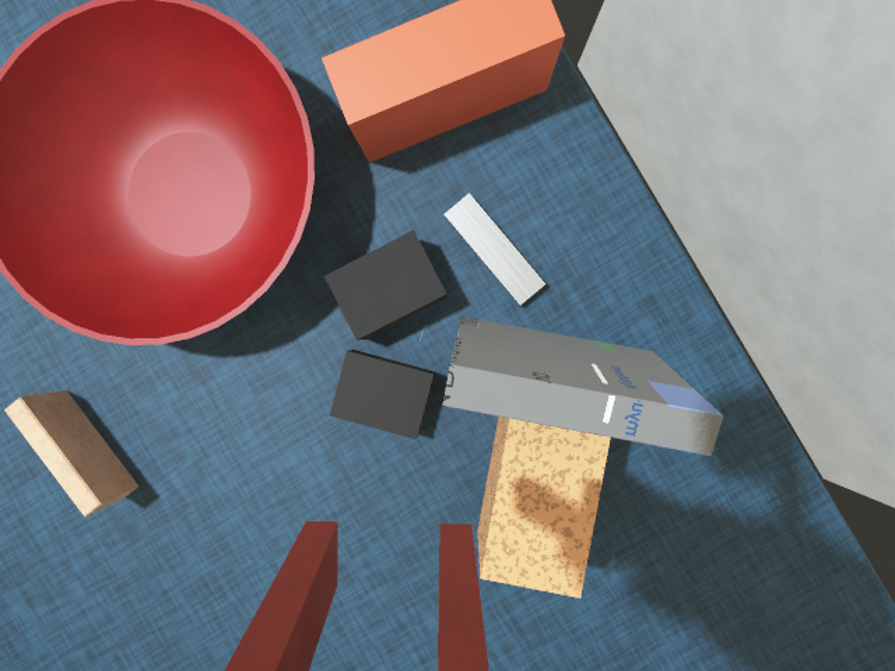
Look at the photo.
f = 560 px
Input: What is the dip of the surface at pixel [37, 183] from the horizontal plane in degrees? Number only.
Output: 53
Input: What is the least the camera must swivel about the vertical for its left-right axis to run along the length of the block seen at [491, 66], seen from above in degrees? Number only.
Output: 22
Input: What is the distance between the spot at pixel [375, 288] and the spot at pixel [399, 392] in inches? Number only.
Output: 2.1
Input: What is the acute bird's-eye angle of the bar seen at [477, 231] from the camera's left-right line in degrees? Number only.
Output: 50
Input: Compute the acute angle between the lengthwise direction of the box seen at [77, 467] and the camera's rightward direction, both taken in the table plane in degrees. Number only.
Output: 52
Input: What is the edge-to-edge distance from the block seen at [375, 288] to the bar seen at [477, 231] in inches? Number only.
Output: 0.7
